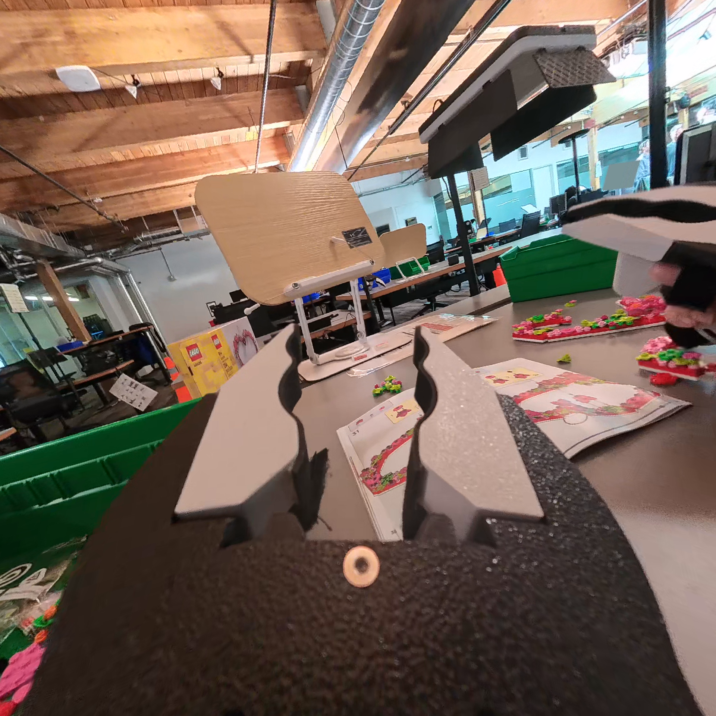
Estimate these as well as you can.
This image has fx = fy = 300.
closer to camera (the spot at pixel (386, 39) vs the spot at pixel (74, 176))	The spot at pixel (386, 39)
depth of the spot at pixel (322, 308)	404 cm
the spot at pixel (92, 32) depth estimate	240 cm
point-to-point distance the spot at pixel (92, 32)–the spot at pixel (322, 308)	302 cm
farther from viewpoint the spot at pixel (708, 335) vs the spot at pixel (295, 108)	The spot at pixel (295, 108)
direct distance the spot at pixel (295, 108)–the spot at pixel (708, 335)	529 cm
